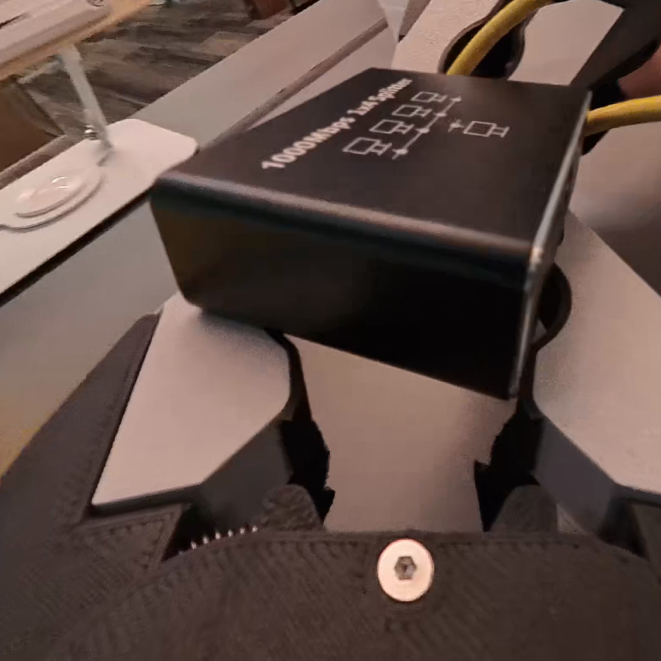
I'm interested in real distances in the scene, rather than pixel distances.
The direct distance between point <526, 458> and point <333, 227> works out to 1.9 inches.
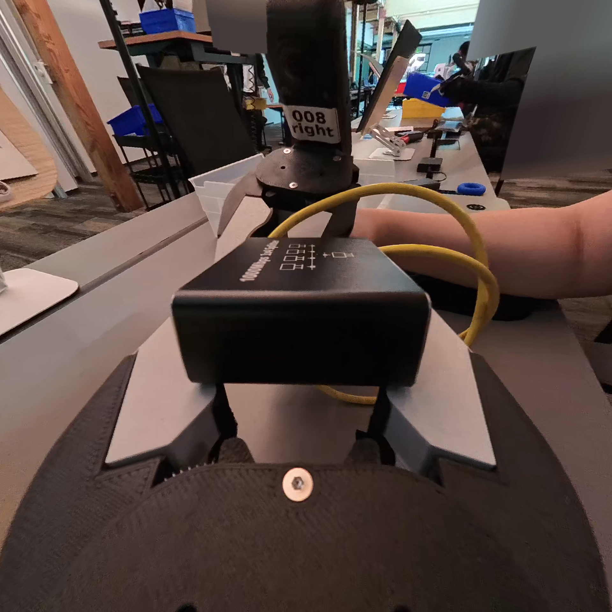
The direct distance between point <164, 4> and point <527, 389> works out to 105.4 inches.
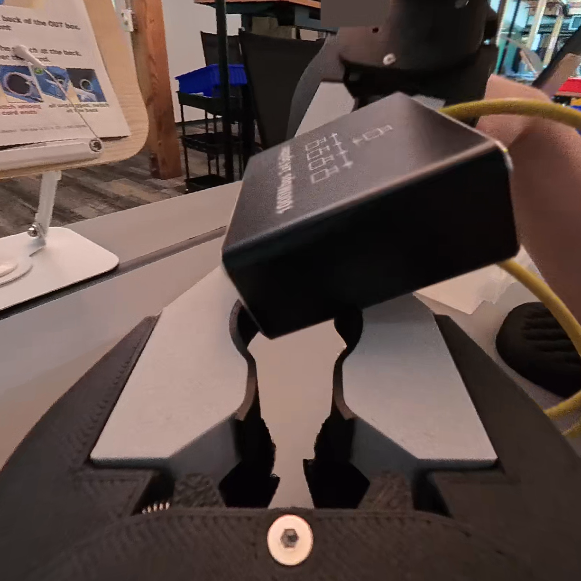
The direct distance between point <462, 265> and point <106, 298> works out to 15.0 inches.
